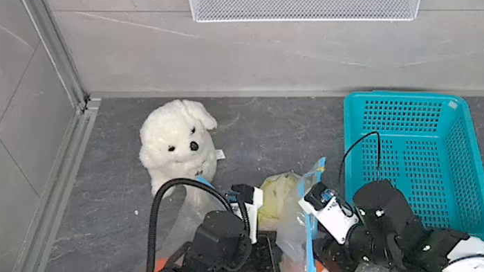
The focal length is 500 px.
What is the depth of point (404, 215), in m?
0.670
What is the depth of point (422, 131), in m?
1.133
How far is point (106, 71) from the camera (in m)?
1.224
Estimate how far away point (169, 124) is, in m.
0.902
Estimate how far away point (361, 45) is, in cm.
115.1
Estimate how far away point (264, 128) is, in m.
1.173
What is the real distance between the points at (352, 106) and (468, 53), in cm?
32.6
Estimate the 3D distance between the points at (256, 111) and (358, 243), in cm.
54.0
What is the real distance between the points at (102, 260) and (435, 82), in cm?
85.6
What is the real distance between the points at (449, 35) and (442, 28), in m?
0.023
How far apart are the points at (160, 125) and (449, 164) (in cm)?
60.2
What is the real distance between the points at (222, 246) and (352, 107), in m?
0.504
